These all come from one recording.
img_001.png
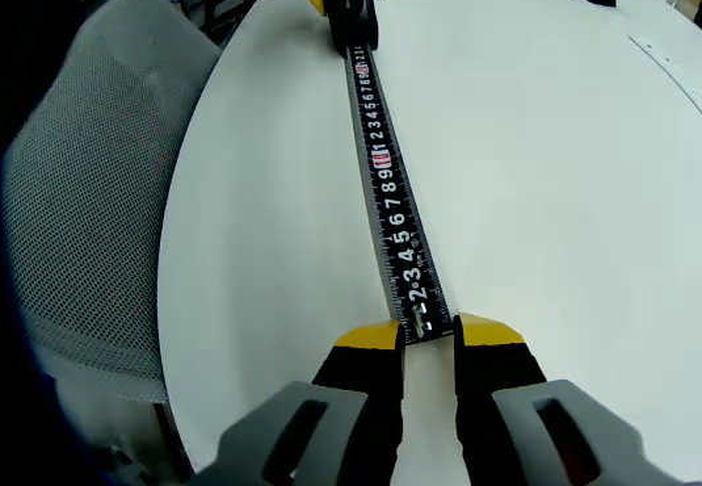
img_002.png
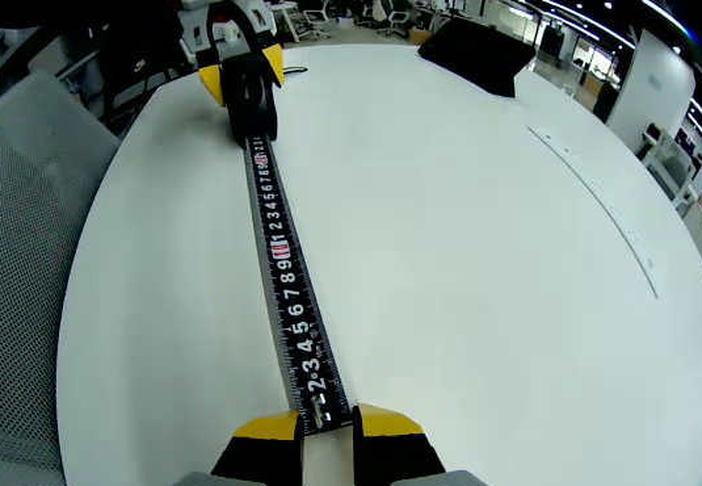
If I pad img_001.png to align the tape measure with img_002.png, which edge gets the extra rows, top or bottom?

top

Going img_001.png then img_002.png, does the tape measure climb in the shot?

no

